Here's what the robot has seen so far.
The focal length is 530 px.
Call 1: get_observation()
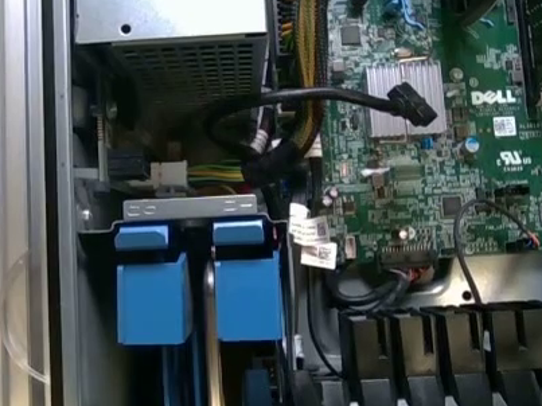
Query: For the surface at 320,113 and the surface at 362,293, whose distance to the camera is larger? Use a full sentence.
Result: Between the surface at 362,293 and the surface at 320,113, the one that lies farther from the camera is the surface at 362,293.
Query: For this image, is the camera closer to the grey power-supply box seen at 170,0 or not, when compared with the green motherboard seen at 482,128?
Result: yes
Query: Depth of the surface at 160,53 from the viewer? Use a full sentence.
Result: Seen from the camera, the surface at 160,53 lies at a depth of 18.0 centimetres.
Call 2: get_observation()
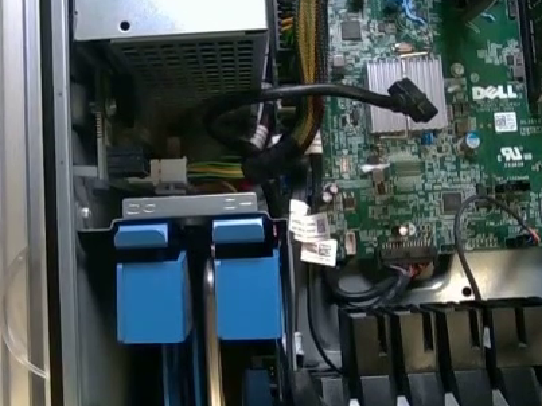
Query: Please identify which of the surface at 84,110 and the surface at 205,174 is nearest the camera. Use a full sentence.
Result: The surface at 84,110 and the surface at 205,174 differ in depth, and the closer of them is the surface at 84,110.
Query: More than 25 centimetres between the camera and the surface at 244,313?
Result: no
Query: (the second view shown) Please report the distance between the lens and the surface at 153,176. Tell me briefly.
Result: The surface at 153,176 is at a depth of 21.9 centimetres.
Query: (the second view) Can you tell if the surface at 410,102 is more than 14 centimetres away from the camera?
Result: yes
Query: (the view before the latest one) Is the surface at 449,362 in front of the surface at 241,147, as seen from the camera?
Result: yes
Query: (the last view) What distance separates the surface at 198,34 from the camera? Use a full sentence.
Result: The surface at 198,34 appears at a camera distance of 17.0 centimetres.
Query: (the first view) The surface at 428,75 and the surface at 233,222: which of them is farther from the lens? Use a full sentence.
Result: Of the surface at 428,75 and the surface at 233,222, the more distant from the viewpoint is the surface at 428,75.
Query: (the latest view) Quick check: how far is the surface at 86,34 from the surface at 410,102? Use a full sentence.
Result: The straight-line distance between the surface at 86,34 and the surface at 410,102 is 15.6 centimetres.
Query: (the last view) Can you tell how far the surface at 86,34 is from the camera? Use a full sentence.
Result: The camera is separated from the surface at 86,34 by 16.7 centimetres.
